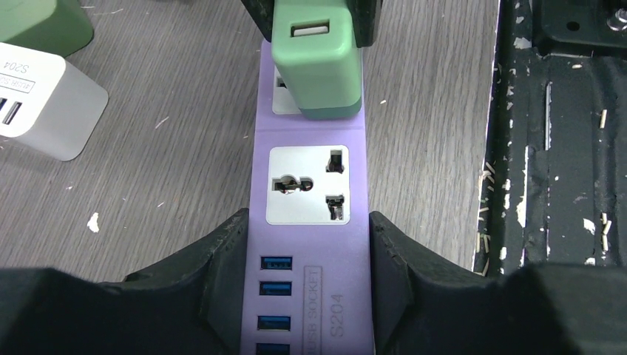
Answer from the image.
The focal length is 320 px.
Question: Which direction, left or right, would the white adapter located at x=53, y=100 need to go to end up on the other side of the green plug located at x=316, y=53 as seen by the camera?
Answer: right

Question: Would pushing the white adapter toward the green plug send it rightward in this image?
Answer: yes

Question: If a robot cleared objects in order of distance from the camera, nearest first, would the green plug be cleared before the white adapter?
Answer: yes

Question: Looking from the bottom of the picture upward, is the white adapter seen later than the purple socket strip?
Answer: yes

Question: After turning the picture upside down, would the green plug end up nearer the bottom edge than the purple socket strip?
Answer: yes

